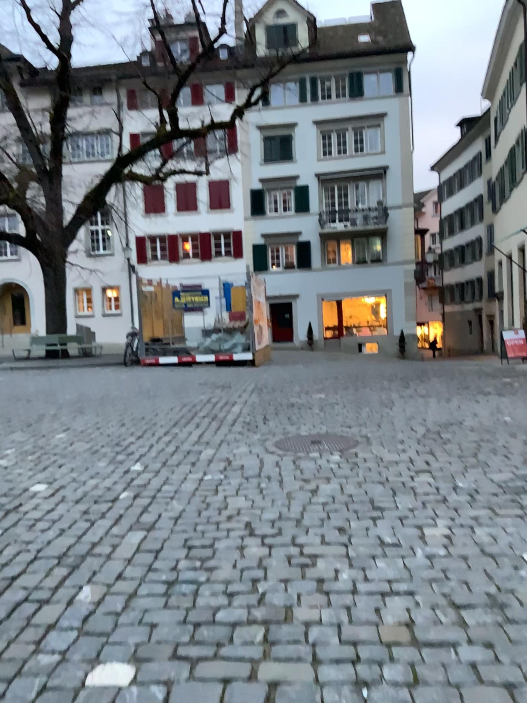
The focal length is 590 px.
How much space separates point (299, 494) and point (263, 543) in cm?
85

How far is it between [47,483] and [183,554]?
1.79 metres

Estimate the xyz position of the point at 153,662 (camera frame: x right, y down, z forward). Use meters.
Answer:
(-0.40, 1.17, 2.16)

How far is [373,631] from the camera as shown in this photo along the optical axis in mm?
2332

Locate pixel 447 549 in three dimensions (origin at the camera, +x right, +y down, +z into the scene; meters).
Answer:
(0.97, 1.07, 3.07)

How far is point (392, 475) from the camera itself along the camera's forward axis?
14.3 feet

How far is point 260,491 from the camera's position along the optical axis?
4.14m

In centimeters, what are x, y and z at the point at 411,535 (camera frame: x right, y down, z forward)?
(83, 106, 326)

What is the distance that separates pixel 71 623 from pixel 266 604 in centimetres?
83

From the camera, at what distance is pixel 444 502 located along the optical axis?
147 inches

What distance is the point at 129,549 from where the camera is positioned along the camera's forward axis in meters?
3.21

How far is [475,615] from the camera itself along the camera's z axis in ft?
7.99

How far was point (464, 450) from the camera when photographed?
490 centimetres

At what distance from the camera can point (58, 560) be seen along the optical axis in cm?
310

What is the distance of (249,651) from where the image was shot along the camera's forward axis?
87.0 inches
